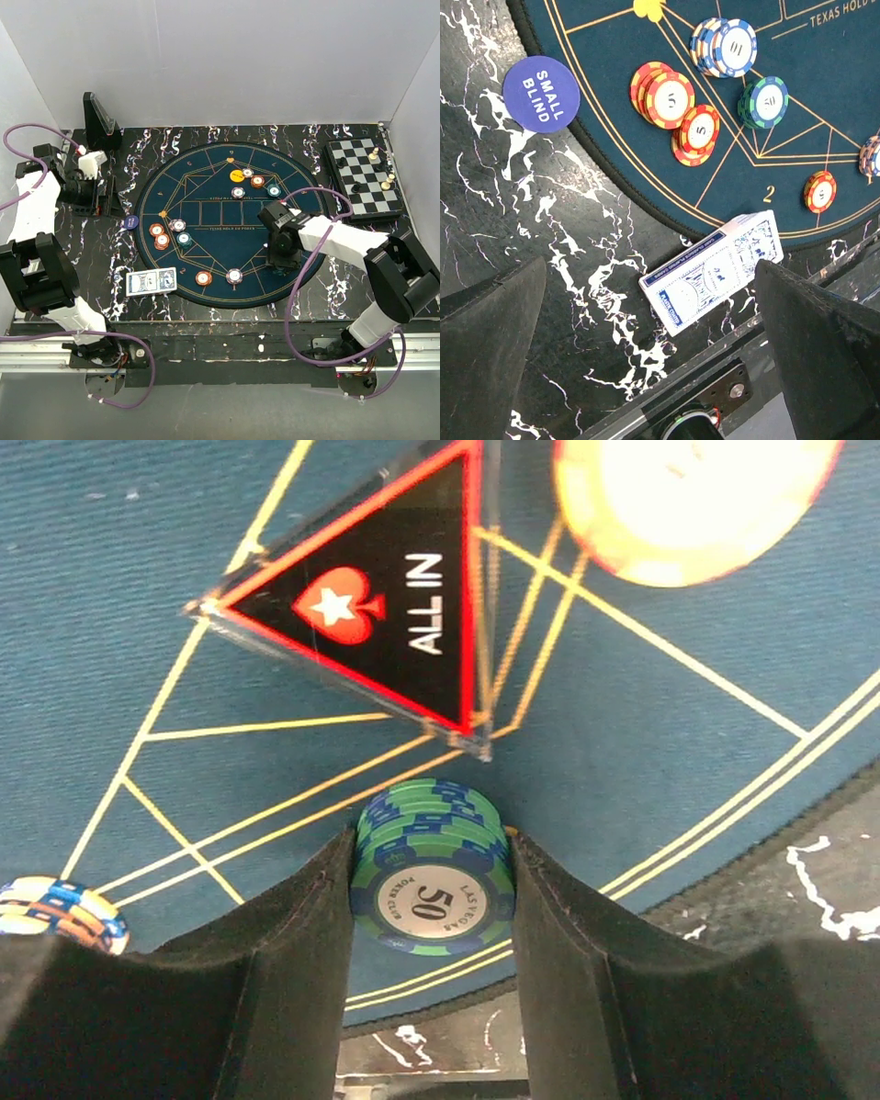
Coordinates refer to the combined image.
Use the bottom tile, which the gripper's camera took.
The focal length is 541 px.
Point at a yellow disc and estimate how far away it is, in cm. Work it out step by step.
Position in the image: (688, 497)
Opposite edges: (563, 513), (804, 513)
Span in the image = 804 - 563 = 241 px
True span ≈ 3.7 cm
Distance from the camera = focal length · true span / span in the image = 541 · 3.7 / 241 = 8.3 cm
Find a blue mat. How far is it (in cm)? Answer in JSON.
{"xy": [166, 605], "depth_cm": 11.2}
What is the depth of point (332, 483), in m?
0.098
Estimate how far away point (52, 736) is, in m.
0.131
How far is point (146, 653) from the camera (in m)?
0.118
